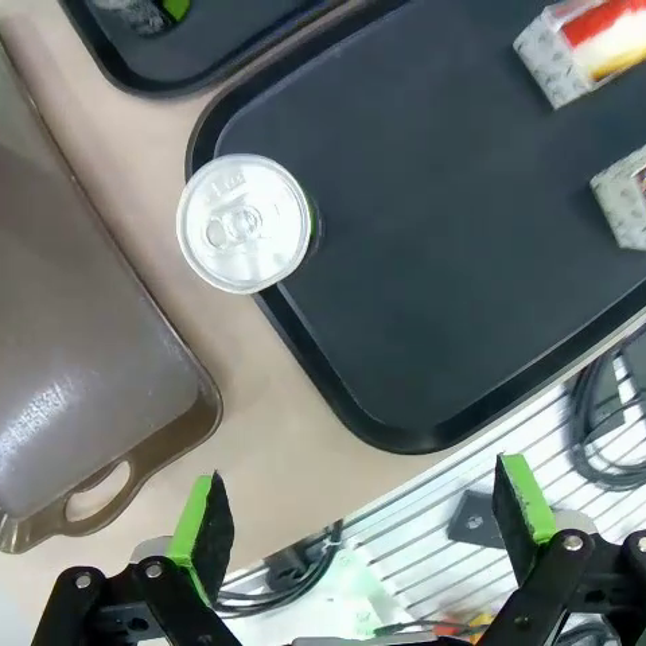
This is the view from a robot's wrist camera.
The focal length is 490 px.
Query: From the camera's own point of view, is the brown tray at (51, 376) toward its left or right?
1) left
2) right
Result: 1)
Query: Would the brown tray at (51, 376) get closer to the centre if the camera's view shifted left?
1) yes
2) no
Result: 1)
